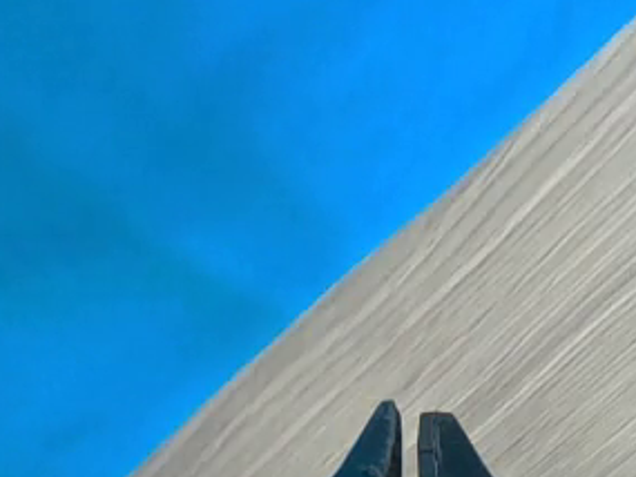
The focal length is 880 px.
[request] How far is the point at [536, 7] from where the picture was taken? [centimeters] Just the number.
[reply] 16.4
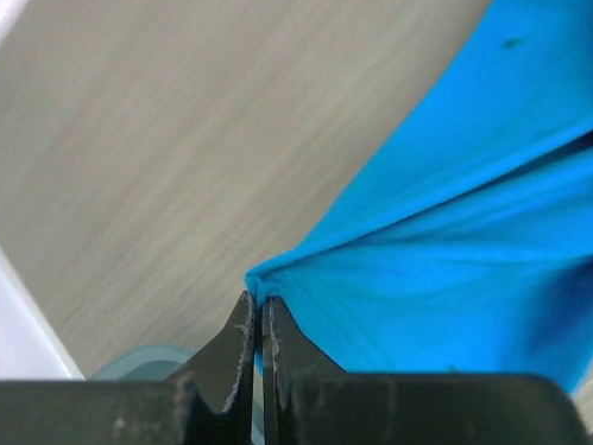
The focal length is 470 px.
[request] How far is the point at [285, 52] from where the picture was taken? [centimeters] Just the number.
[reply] 43.1
